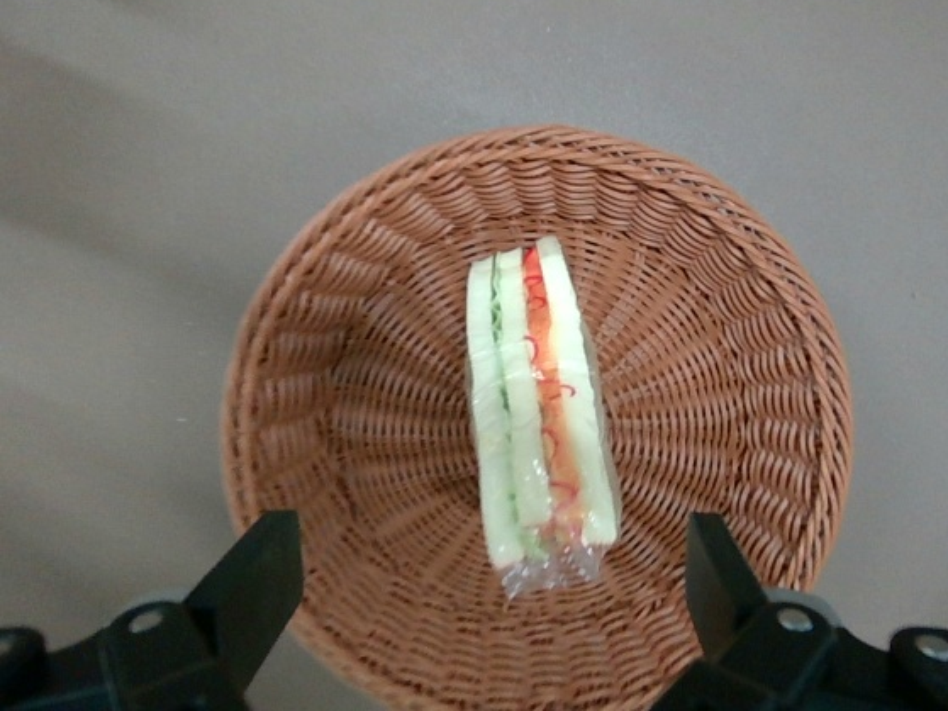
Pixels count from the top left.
how much do we shift the wrist sideways to center the fingers on the basket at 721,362 10.4 cm right
How far apart are the fingertips and the black machine at 190,655? 7.9 cm
